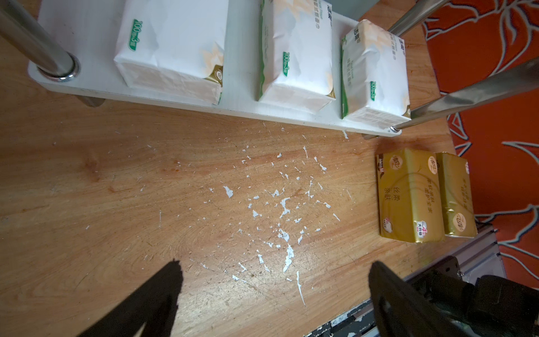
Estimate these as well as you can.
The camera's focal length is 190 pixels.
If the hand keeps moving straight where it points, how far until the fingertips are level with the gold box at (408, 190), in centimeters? 21.6 centimeters
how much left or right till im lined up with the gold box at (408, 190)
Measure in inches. Right: 9.6 inches
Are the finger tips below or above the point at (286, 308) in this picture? Above
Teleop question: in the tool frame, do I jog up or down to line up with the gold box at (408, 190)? Down
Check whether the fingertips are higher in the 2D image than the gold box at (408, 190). No
